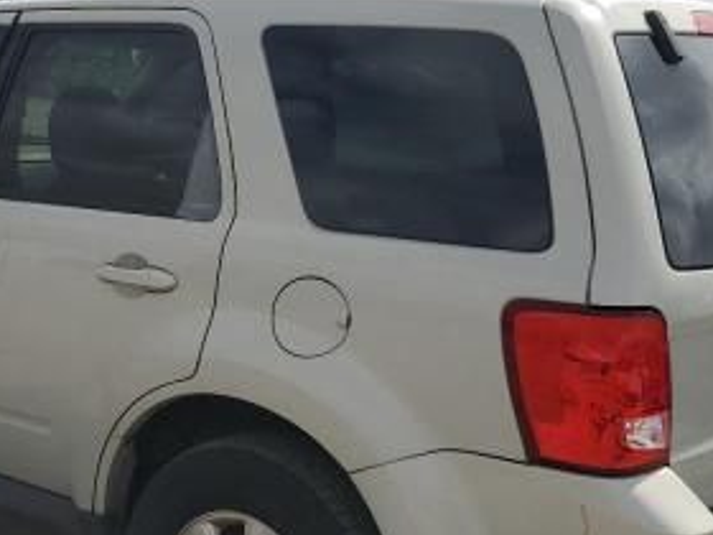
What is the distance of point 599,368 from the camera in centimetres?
248

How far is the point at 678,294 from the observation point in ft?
8.46

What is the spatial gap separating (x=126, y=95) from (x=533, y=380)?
139cm

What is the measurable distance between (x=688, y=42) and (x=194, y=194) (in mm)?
1177

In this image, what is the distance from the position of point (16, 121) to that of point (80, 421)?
89 cm

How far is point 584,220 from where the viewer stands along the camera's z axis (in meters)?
2.54

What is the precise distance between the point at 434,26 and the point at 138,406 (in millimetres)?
1138

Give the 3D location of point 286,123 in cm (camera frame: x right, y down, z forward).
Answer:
(-16, -33, 294)

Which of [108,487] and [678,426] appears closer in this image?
[678,426]

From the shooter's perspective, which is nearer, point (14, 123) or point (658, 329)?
point (658, 329)

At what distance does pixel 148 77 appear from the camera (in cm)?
324

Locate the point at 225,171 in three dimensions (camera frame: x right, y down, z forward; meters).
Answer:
(-0.31, -0.23, 2.98)

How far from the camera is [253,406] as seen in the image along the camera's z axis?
9.47ft

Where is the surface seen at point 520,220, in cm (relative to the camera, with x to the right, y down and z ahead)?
(33, -9, 259)

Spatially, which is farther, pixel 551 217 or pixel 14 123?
pixel 14 123

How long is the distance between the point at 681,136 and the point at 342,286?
2.57ft

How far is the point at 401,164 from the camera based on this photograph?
9.08 feet

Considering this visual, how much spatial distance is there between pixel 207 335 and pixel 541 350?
801 mm

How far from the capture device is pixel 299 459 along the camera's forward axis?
2.80 m

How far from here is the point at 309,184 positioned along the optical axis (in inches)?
113

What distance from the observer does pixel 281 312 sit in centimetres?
280
